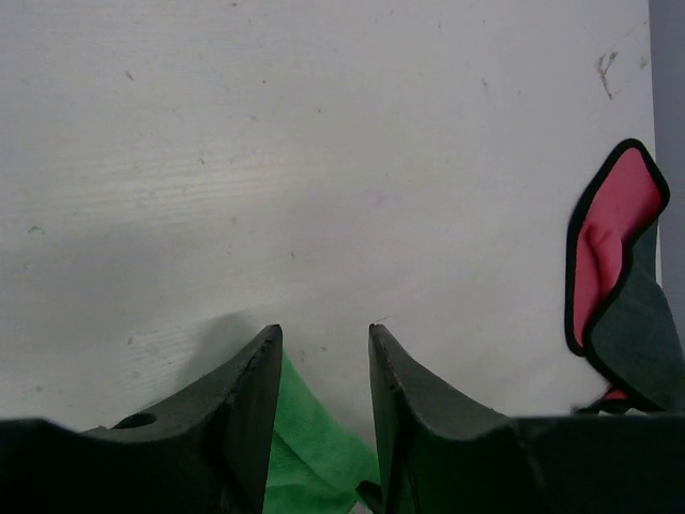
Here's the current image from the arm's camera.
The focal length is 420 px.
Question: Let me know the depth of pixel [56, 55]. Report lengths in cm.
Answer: 19.7 cm

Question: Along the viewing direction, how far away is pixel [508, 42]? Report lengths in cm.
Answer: 34.5 cm

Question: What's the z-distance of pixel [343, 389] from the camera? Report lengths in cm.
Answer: 28.6 cm

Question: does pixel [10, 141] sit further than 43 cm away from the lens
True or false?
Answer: false

